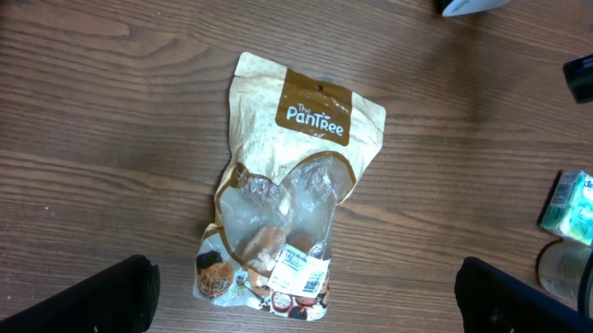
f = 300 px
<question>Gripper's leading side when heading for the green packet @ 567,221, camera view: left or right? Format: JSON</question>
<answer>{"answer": "right"}</answer>
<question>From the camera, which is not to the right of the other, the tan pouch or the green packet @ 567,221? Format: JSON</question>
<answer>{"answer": "the tan pouch"}</answer>
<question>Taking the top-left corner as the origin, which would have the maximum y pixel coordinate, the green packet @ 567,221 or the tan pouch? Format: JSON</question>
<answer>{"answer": "the green packet"}</answer>
